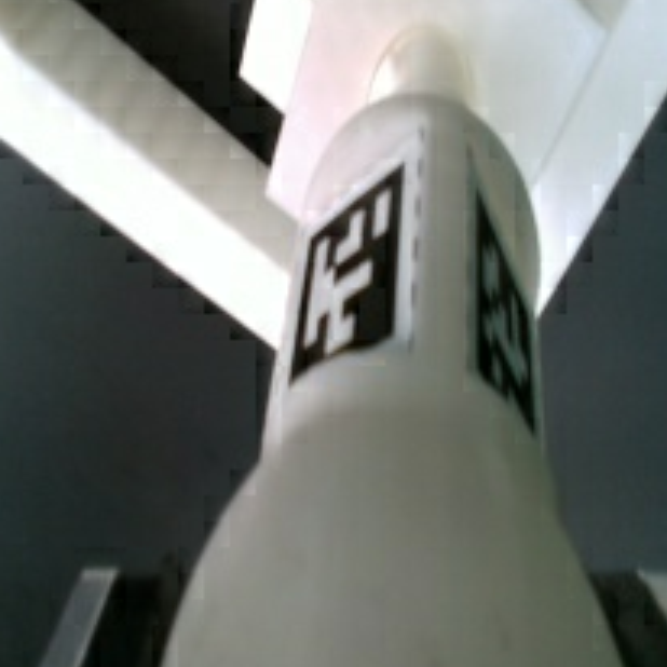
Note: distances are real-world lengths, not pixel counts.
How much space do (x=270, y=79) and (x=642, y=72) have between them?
108 millimetres

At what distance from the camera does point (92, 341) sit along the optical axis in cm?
23.2

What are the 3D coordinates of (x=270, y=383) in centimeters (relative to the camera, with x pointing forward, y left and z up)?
(23.2, 2.9, -1.3)

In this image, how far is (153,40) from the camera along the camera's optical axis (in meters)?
0.18

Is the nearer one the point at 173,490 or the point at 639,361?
the point at 639,361

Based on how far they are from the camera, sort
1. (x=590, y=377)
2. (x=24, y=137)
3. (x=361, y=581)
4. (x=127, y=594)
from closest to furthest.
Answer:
(x=361, y=581), (x=127, y=594), (x=24, y=137), (x=590, y=377)

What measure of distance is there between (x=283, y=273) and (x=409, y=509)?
11.3 cm

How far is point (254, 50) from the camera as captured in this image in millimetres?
163

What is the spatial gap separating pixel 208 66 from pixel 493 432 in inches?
5.53

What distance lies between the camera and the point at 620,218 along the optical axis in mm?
188

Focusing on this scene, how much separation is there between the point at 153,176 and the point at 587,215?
0.13 meters

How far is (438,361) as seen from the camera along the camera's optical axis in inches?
2.90

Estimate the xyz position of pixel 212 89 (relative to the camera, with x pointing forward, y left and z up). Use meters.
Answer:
(0.183, 0.043, 0.049)

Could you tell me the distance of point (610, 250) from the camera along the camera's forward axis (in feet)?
0.63

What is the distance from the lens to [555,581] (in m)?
0.07

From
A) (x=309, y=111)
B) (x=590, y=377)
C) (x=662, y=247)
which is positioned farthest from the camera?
(x=590, y=377)

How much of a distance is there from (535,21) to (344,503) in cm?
9.5

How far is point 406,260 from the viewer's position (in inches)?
3.23

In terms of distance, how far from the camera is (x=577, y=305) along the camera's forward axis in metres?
0.20

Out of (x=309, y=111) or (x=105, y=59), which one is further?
(x=105, y=59)

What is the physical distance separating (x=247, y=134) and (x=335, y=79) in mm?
61

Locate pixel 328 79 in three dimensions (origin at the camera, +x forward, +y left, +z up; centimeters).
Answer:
(13.6, 0.1, 3.8)

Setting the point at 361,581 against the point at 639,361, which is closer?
the point at 361,581
